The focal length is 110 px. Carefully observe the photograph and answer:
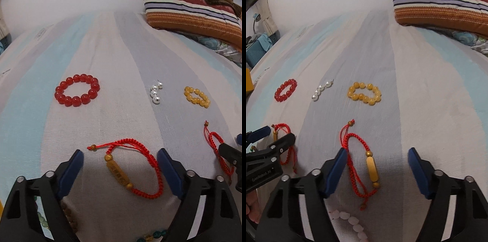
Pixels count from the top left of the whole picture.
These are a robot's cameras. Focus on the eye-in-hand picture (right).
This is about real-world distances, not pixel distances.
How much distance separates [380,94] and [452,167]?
14.6 centimetres

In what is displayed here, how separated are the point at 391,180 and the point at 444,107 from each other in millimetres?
135

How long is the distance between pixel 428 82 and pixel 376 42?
0.234 m

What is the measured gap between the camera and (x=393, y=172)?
11.7cm

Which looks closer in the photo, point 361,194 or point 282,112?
point 361,194

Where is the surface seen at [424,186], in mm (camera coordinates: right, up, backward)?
(39, -47, -64)

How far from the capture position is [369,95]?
0.576 feet

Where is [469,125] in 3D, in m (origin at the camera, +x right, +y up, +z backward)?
(0.159, -0.007, -0.125)

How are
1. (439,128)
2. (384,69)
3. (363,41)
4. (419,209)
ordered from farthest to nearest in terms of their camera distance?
(363,41), (384,69), (439,128), (419,209)

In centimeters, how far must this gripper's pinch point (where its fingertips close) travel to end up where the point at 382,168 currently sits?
1.9

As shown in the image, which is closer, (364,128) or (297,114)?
(364,128)

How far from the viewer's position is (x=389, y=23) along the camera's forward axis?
0.453m

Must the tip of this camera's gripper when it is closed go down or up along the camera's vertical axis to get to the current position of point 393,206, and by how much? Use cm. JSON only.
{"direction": "down", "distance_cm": 5.8}

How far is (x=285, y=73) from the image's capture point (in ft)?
0.941

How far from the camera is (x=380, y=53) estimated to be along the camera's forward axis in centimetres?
25.2

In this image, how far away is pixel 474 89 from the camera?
0.157 metres

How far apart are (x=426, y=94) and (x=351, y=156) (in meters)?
0.145

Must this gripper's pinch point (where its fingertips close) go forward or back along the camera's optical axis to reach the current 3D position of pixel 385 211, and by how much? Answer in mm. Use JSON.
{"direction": "back", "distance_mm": 32}

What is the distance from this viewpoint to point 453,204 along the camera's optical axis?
0.266 ft

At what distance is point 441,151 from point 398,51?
0.260 meters

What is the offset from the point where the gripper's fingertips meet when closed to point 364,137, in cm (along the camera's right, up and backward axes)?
(-1.8, 1.6, -1.5)

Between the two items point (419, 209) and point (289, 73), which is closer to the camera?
point (419, 209)

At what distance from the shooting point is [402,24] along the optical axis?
0.438m

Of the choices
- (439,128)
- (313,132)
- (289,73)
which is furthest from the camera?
(289,73)

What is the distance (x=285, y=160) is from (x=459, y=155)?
25.1 cm

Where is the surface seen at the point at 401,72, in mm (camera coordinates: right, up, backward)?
(65, 94, -199)

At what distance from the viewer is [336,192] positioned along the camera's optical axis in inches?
4.48
